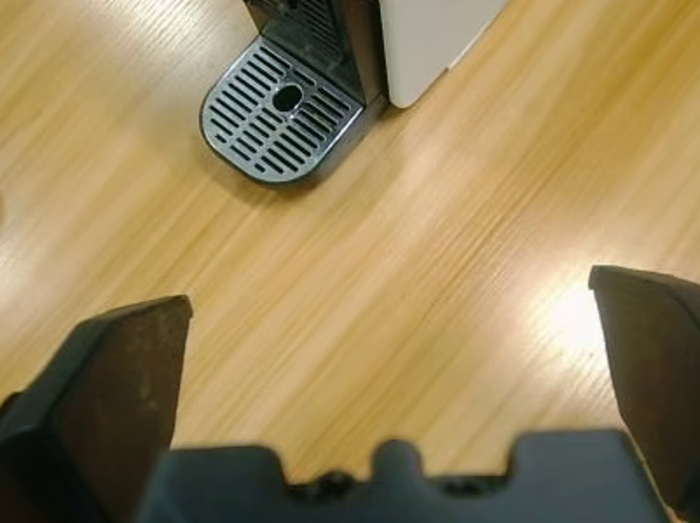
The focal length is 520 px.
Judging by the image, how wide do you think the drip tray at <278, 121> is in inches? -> 3.3
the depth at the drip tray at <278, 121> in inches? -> 12.0
